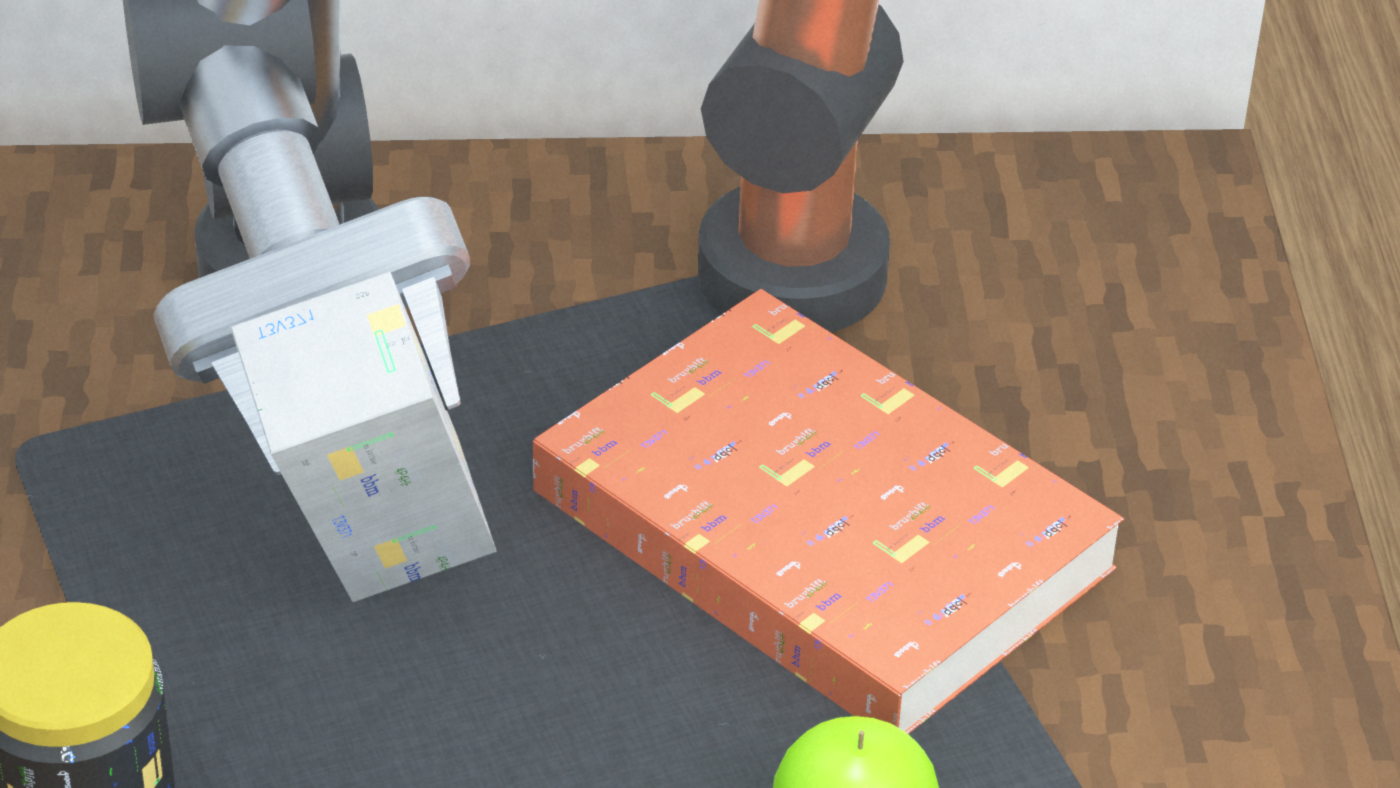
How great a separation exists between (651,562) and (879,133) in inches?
17.49

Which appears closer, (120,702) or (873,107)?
(120,702)

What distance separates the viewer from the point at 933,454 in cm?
171.4

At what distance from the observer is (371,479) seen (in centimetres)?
152.3

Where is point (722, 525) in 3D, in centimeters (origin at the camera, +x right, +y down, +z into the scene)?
(1.1, 6.5, 167.2)

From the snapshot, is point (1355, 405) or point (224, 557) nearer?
point (224, 557)

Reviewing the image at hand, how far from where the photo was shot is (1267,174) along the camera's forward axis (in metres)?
3.244

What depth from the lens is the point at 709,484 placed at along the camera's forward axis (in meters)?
1.693

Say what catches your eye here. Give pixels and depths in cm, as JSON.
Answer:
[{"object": "box", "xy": [363, 436], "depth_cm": 147.9}]

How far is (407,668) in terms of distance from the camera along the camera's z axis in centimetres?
164.2

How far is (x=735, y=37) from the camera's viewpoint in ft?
6.515

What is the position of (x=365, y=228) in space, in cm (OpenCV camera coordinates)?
(-15.6, -7.7, 158.5)

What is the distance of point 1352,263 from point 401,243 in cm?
173.6

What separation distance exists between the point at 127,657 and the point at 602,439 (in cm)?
31.2

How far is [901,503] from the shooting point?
168.7 cm

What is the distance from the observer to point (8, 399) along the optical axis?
70.17 inches

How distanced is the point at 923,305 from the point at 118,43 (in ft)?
1.629

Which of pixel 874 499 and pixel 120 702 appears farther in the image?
pixel 874 499
